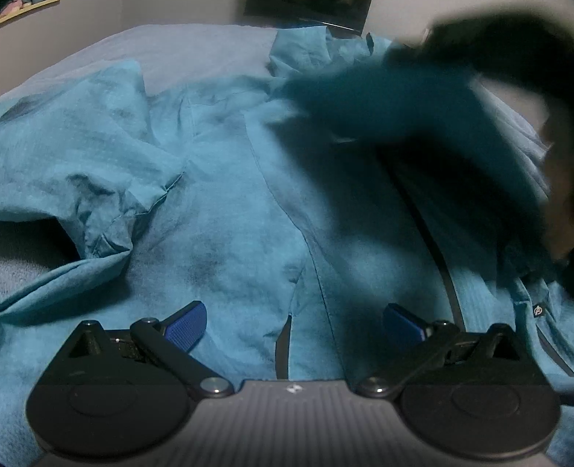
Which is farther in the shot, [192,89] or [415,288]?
[192,89]

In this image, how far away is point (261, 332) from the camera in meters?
0.153

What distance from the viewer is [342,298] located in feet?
0.568

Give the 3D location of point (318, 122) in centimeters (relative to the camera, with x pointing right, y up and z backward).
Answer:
(3.6, 12.8, -29.6)

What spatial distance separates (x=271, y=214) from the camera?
199 millimetres

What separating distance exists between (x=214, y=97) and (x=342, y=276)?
24.1 centimetres

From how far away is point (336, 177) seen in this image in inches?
9.64

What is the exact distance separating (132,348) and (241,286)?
8.7 cm

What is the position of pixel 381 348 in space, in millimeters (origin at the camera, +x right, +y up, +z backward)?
(60, -73, -156)

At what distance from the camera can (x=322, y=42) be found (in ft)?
1.281

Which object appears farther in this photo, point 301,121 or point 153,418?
point 301,121

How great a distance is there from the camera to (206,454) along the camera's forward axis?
37 millimetres

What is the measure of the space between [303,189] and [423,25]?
6.492 ft

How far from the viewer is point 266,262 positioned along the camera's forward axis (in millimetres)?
175

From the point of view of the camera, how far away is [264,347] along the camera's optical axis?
0.485 ft

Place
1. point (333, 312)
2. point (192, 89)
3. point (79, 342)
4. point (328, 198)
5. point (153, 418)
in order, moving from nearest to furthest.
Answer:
point (153, 418), point (79, 342), point (333, 312), point (328, 198), point (192, 89)

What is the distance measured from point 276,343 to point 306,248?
68mm

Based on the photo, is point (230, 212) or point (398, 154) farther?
point (398, 154)

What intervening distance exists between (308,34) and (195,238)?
43.2 centimetres

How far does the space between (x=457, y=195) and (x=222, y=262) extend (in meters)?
0.249

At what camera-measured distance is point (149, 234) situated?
165 millimetres

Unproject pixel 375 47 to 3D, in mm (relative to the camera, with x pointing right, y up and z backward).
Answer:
(164, 348, -403)

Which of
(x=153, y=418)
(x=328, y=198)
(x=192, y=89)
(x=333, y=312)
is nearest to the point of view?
(x=153, y=418)
